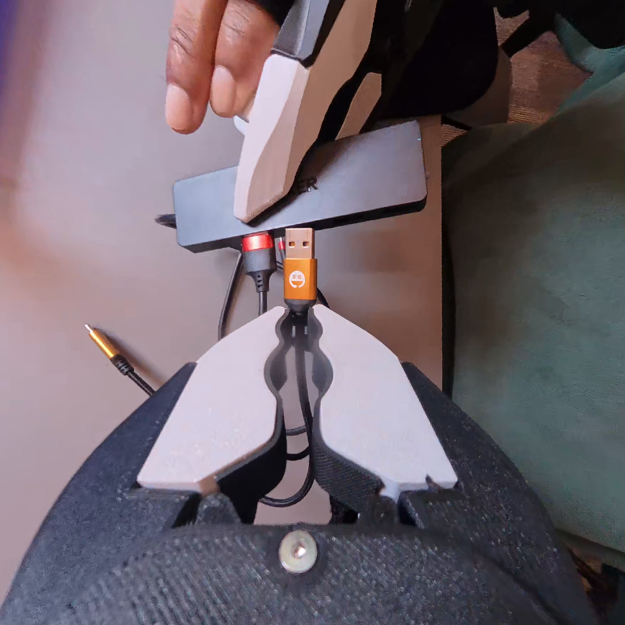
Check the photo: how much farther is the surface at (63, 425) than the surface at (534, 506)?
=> 132 millimetres, approximately.
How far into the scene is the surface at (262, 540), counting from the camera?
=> It's roughly 48 millimetres from the lens.
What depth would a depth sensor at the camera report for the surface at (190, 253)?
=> Looks like 218 millimetres.
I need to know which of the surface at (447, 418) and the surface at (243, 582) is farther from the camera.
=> The surface at (447, 418), by depth.
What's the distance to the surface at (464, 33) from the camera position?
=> The surface at (464, 33) sits about 267 millimetres away.
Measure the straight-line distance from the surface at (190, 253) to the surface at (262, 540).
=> My estimate is 200 millimetres.
